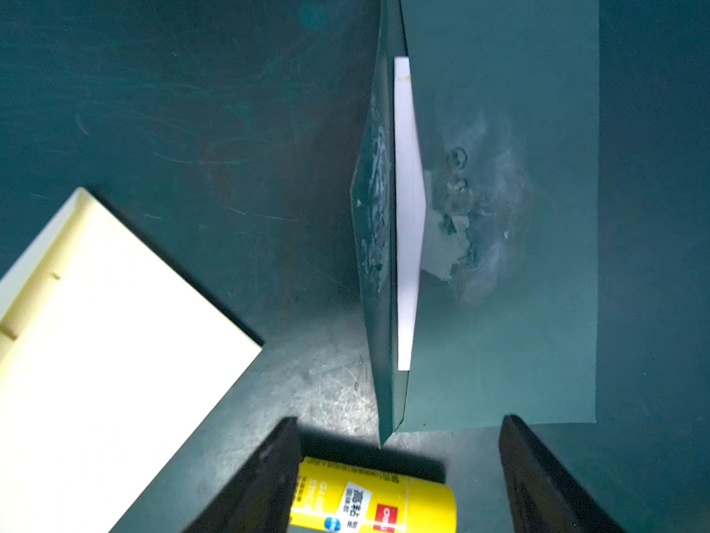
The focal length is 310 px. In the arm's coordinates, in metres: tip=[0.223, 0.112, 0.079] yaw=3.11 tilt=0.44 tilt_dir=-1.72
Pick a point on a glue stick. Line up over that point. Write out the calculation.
Glue stick: at (373, 507)
Going straight down, the gripper lands at: (396, 361)
Offset right in the image: about -0.012 m
Offset up in the image: about -0.061 m
Image right, in the arm's axes = (cos(yaw), sin(yaw)) = (cos(3.11), sin(3.11)) = (-1.000, 0.032)
Image up, in the arm's axes = (-sin(yaw), cos(yaw)) = (-0.032, -1.000)
Move = offset right * image right + offset up * image up = -0.012 * (-1.000, 0.032) + (-0.061) * (-0.032, -1.000) = (0.014, 0.061) m
Target = tip + move = (0.223, 0.112) + (0.014, 0.061) = (0.237, 0.173) m
Length of the move = sqrt(0.014^2 + 0.061^2) = 0.063 m
Lined up before the move (within 0.02 m)? 0.063 >= 0.02, so no
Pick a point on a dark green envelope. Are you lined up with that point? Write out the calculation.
Dark green envelope: at (503, 337)
Going straight down, the gripper lands at: (396, 361)
Offset right in the image: about 0.060 m
Offset up in the image: about 0.010 m
Image right, in the arm's axes = (cos(yaw), sin(yaw)) = (cos(3.11), sin(3.11)) = (-1.000, 0.032)
Image up, in the arm's axes = (-sin(yaw), cos(yaw)) = (-0.032, -1.000)
Move = offset right * image right + offset up * image up = 0.060 * (-1.000, 0.032) + 0.010 * (-0.032, -1.000) = (-0.060, -0.008) m
Target = tip + move = (0.223, 0.112) + (-0.060, -0.008) = (0.163, 0.104) m
Length of the move = sqrt((-0.060)^2 + (-0.008)^2) = 0.061 m
Lined up (within 0.02 m)? 0.061 >= 0.02, so no
